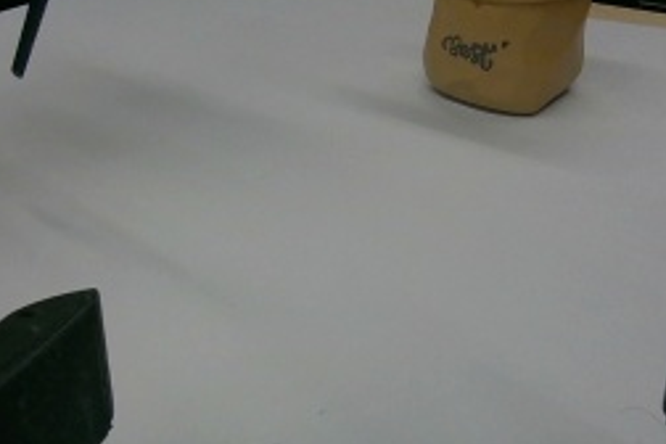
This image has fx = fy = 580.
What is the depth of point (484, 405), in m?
0.174
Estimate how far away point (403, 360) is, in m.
0.189
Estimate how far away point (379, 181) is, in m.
0.269
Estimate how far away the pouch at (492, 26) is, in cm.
29.4
